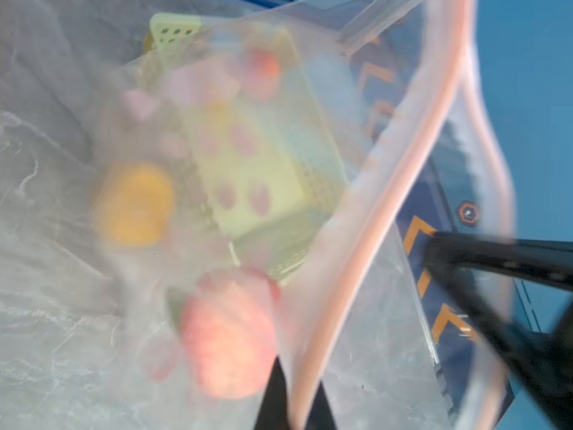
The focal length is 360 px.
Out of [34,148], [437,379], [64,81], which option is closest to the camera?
[34,148]

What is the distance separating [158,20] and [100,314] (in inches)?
10.82

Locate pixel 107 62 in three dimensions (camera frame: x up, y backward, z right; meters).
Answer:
(0.163, -0.403, -0.204)

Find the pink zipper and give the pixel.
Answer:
[451, 71]

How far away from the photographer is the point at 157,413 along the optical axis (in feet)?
1.203

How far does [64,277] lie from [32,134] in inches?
5.09

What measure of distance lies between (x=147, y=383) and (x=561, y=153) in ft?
2.055

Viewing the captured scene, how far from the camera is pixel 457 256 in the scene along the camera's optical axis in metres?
0.158

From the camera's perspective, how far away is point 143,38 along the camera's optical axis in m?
0.438

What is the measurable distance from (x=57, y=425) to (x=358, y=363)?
0.360 m

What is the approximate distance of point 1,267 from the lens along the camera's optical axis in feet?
1.031

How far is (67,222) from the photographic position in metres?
0.349

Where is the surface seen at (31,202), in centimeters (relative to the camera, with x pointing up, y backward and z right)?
(1.3, -33.5, -22.8)

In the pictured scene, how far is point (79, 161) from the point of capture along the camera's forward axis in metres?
0.366

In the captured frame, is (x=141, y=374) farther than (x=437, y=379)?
No

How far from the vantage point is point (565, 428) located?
0.458 feet

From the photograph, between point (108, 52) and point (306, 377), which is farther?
point (108, 52)

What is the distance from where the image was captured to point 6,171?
1.074 ft
